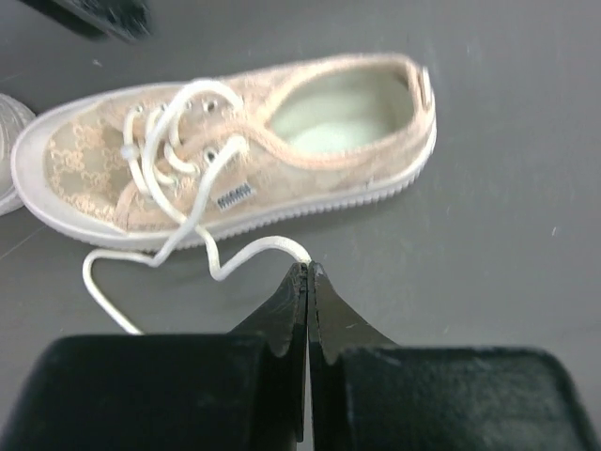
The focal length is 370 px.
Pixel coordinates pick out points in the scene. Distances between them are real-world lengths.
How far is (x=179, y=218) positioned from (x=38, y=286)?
0.461ft

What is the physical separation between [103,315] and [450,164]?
26.0 cm

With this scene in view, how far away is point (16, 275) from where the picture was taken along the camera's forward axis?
25.7 centimetres

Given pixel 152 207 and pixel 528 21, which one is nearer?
pixel 152 207

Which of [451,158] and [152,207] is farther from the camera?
[451,158]

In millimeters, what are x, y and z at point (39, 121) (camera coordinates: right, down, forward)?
(-149, -59, 203)

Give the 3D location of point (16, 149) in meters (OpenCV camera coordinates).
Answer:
(-0.161, -0.042, 0.202)

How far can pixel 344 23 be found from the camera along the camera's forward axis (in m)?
0.244

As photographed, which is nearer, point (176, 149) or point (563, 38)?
point (176, 149)

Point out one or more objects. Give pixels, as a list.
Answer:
- lace [252, 248]

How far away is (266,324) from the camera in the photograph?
0.086 m

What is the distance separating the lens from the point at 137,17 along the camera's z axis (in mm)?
122

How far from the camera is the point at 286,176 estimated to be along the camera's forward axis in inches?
7.03

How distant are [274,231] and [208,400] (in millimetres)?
219

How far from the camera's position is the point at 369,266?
247mm

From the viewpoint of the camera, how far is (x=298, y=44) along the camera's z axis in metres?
0.245

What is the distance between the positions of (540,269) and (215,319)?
22.3 cm

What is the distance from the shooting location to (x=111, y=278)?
10.02 inches
